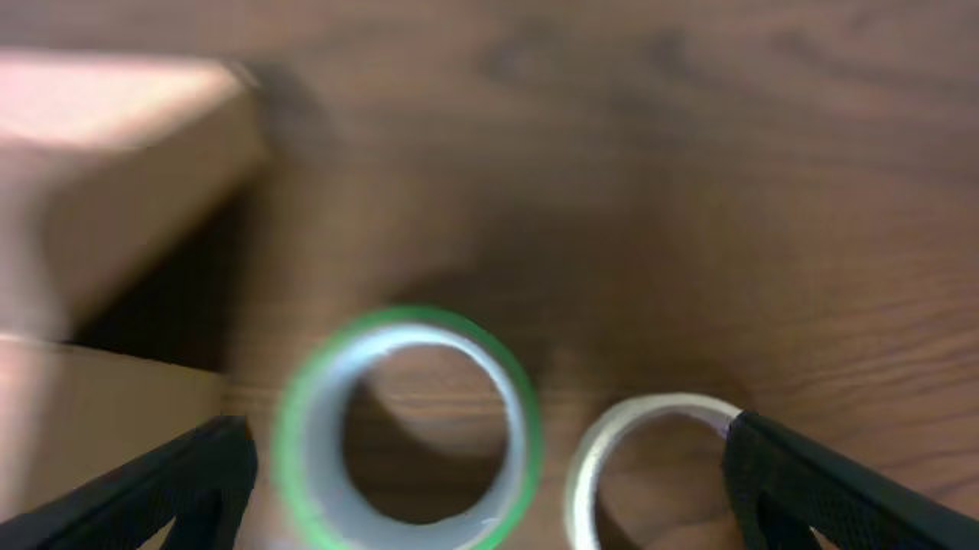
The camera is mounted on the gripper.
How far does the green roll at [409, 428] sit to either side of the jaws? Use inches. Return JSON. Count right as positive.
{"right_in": -1.3}
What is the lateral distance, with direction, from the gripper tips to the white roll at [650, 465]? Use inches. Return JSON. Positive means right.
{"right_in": 2.8}
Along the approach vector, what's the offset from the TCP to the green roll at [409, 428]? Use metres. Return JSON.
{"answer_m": 0.093}
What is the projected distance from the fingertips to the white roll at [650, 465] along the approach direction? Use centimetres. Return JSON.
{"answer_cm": 8.6}
